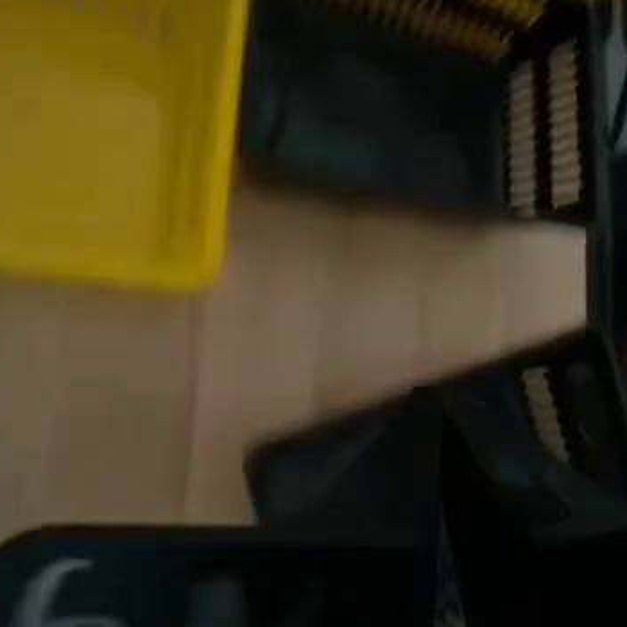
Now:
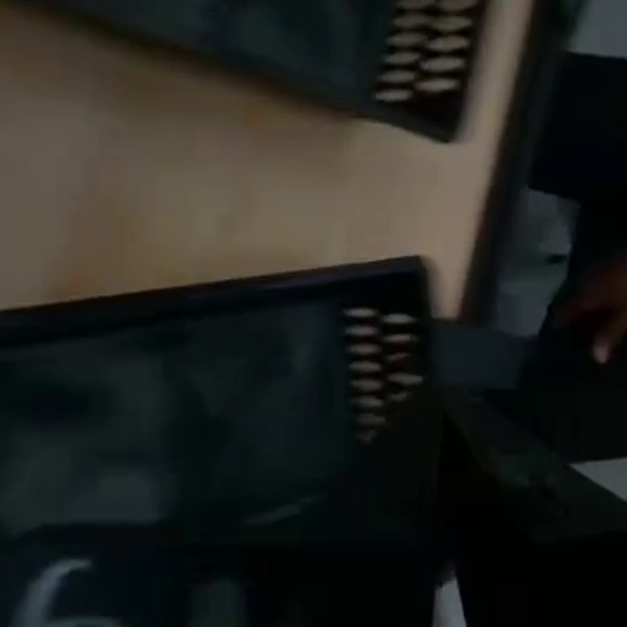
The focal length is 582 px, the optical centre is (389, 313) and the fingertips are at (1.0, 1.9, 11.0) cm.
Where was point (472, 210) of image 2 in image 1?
[580, 289]
